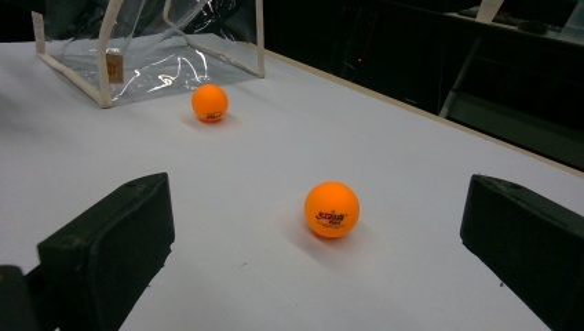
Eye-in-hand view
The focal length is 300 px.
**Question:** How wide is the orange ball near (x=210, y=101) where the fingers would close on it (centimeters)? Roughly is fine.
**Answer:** Around 4 centimeters.

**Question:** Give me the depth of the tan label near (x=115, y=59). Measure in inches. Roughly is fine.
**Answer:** Around 13 inches.

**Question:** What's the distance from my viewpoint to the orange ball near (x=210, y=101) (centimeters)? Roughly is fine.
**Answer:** Around 32 centimeters.

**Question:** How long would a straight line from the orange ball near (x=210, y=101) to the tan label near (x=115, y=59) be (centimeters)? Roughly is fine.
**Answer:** Around 12 centimeters.

